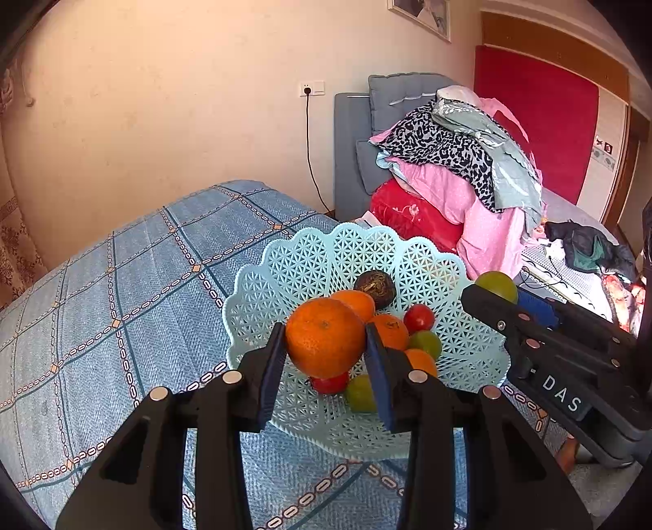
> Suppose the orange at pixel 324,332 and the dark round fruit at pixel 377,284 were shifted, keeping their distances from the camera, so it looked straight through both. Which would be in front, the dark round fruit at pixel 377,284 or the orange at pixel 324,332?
the orange
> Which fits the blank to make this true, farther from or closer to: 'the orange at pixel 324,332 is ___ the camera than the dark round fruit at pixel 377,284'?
closer to
